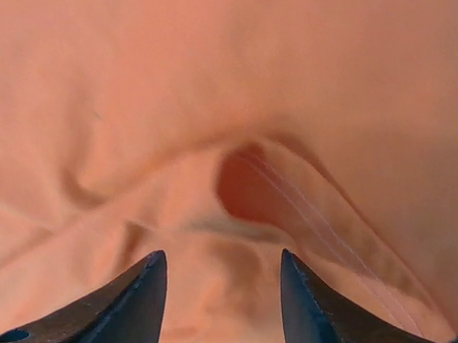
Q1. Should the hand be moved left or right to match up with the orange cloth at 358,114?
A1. right

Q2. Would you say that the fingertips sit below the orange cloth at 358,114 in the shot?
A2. yes

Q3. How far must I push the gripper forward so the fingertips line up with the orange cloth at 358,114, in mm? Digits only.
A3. 27

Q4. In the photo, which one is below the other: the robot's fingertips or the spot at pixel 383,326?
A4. the spot at pixel 383,326

